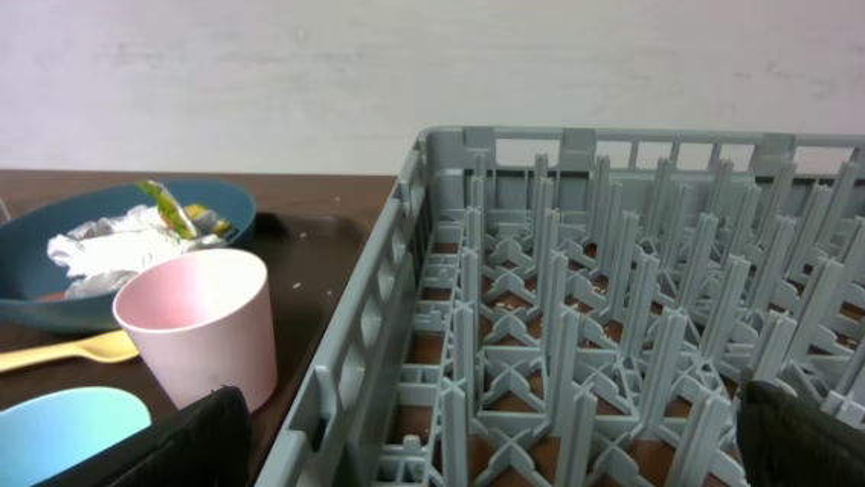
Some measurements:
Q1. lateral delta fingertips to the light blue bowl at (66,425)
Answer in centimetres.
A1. Close to 17.5 centimetres to the left.

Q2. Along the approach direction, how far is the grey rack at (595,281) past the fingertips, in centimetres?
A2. Looks like 29.7 centimetres.

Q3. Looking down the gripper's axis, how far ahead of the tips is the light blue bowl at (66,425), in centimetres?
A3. 8.3 centimetres more.

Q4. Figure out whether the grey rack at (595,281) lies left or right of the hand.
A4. The answer is right.

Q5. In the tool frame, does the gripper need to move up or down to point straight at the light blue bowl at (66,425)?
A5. The gripper should go down.

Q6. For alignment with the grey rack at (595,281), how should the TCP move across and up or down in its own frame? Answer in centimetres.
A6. Shift 9.2 centimetres to the right and 12.9 centimetres down.

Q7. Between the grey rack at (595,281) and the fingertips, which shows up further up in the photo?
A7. In the photo, the grey rack at (595,281) appears further up.

